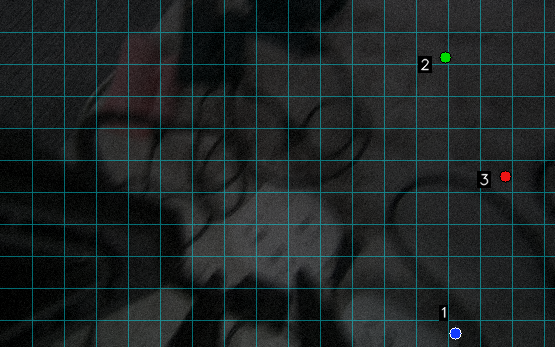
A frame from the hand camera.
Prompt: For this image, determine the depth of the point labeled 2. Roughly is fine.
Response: Estimated at 283 millimeters.

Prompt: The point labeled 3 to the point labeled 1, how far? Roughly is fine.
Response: The distance is about 148 millimeters.

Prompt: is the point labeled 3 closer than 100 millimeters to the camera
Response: no

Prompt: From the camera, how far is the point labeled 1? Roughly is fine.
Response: 208 millimeters.

